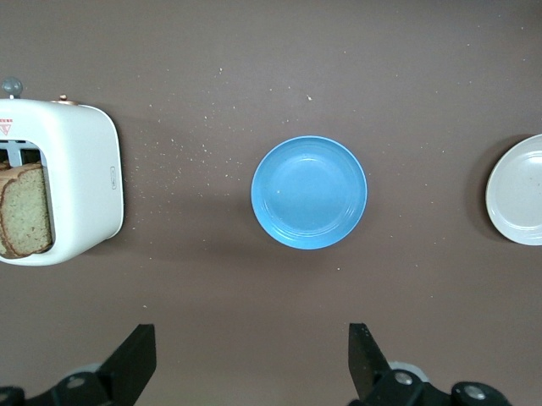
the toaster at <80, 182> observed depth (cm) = 44.9
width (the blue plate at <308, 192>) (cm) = 19.7
